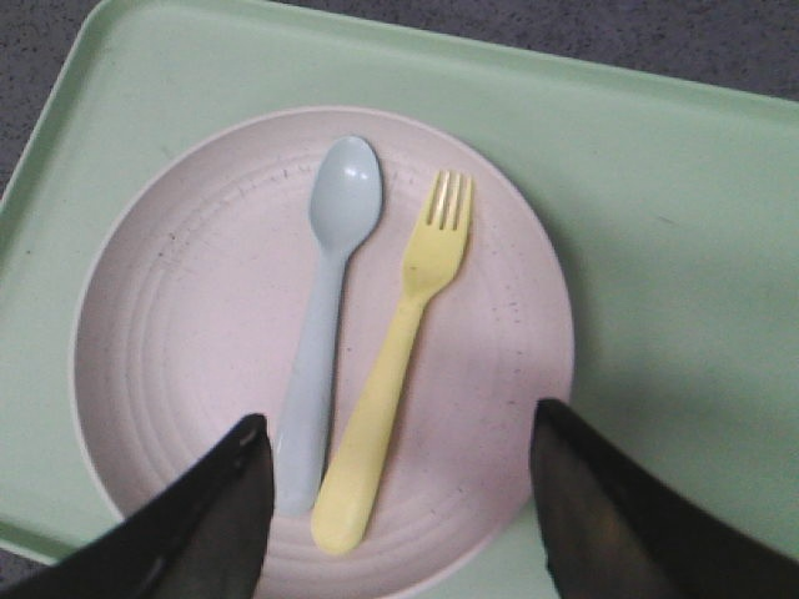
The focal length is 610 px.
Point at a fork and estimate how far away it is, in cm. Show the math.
Location: (433, 252)
Endpoints: (327, 552), (462, 174)
Apparent span = sqrt((462 - 327)^2 + (552 - 174)^2) = 401 px
Actual span ≈ 16.4 cm
Distance = focal length * actual span / apparent span = 610 * 16.4 / 401 = 24.9 cm
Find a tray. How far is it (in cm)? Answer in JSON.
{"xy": [658, 181], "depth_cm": 27.4}
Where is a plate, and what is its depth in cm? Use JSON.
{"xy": [197, 287], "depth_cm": 27.5}
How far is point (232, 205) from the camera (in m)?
0.283
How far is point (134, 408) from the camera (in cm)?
25.7
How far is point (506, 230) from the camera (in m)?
0.264
